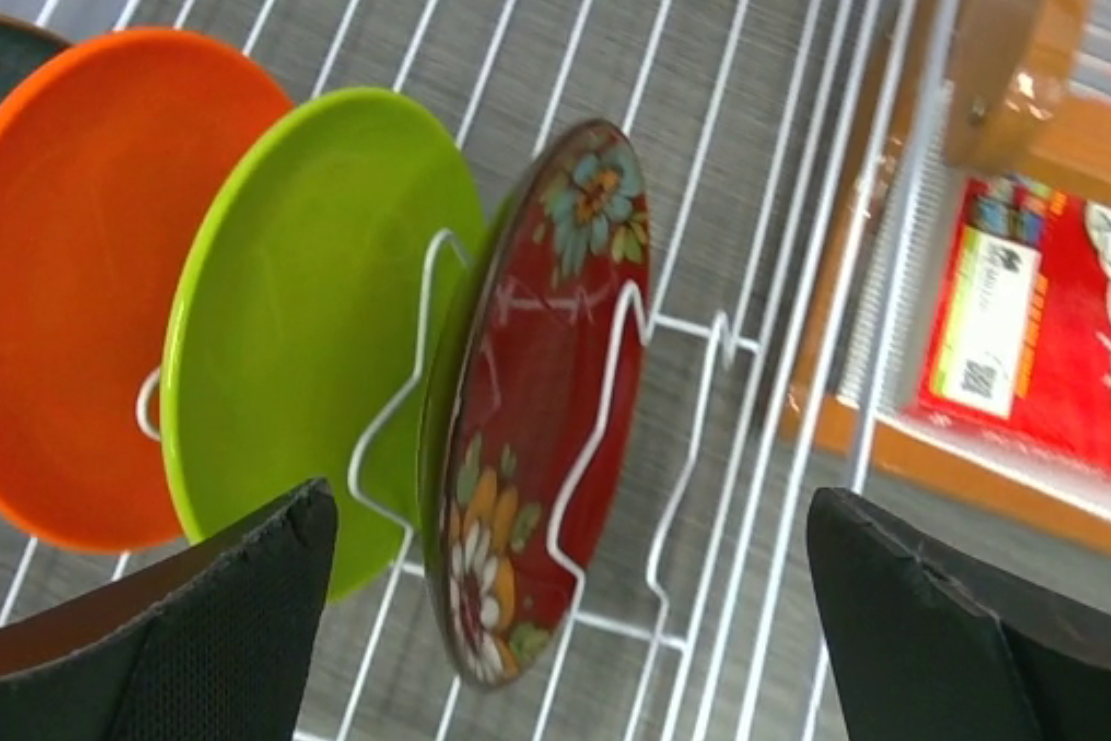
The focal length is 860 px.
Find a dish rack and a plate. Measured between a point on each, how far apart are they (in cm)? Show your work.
Dish rack: pixel (681, 9), depth ≈ 37.3 cm
Plate: pixel (84, 189), depth ≈ 21.1 cm
Difference in the image plane ≈ 20.2 cm
Depth difference = 37.3 - 21.1 = 16.2 cm
Distance = sqrt(difference in the image plane^2 + depth difference^2) = sqrt(20.2^2 + 16.2^2) = 25.9 cm
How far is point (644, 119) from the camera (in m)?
0.360
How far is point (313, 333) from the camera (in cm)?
23.2
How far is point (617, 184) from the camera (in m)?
0.255
